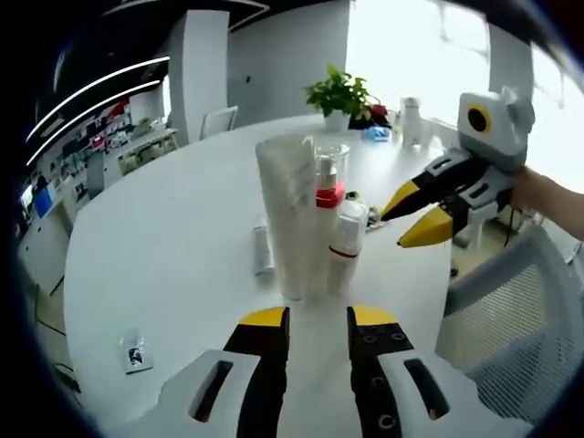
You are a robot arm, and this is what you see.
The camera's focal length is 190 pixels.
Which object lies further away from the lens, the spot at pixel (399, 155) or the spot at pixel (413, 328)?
the spot at pixel (399, 155)
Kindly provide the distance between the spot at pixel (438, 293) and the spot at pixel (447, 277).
0.040 m
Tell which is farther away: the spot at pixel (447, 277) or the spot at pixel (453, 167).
the spot at pixel (447, 277)
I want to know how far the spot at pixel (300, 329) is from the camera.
0.191 m
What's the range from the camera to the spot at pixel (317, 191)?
0.162 m
